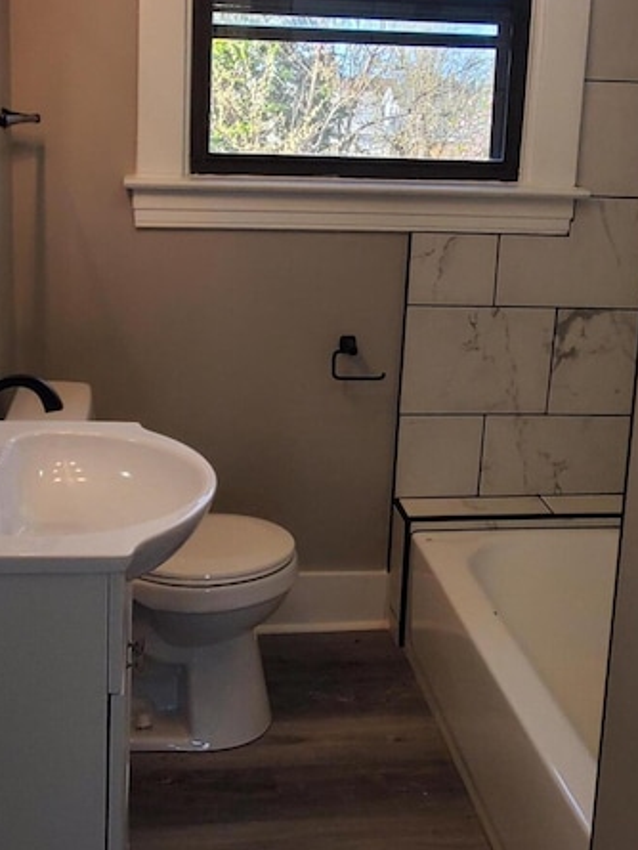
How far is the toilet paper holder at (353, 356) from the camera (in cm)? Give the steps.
Opposite edges: (329, 372), (385, 372)
True size: about 15.2 cm
Size in the image = 385 - 329 = 56 px
Focal length: about 1020 px
Depth = focal length * true size / size in the image = 1020 * 15.2 / 56 = 276.9 cm
